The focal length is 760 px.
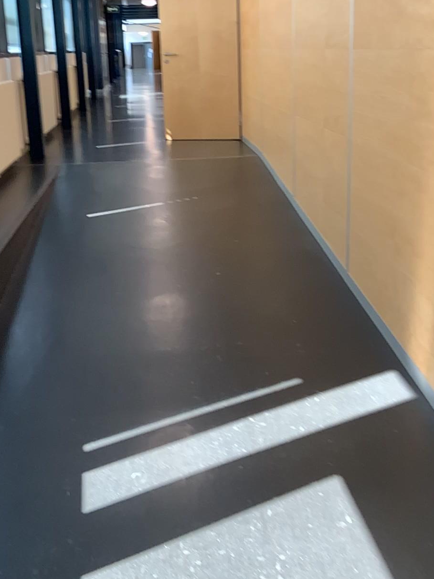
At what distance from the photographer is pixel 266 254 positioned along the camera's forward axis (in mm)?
4998

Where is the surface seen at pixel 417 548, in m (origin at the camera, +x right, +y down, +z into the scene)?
(0.63, 0.81, 2.48)

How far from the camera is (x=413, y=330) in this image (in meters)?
3.38

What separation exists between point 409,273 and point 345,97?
52.5 inches

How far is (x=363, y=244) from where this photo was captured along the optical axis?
4.13 m

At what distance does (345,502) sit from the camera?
2.71 metres

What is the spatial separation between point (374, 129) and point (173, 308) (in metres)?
1.44

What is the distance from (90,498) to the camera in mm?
2748

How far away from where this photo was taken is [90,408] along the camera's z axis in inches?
129

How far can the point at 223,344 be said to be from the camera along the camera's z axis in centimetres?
383

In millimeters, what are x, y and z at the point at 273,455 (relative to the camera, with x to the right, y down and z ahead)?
(216, 631, 2976)

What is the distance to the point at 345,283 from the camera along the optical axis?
4.53 meters

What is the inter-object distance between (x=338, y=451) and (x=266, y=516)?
18.6 inches

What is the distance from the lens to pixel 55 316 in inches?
164

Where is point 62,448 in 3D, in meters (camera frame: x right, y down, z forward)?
(-0.61, 0.62, 3.03)
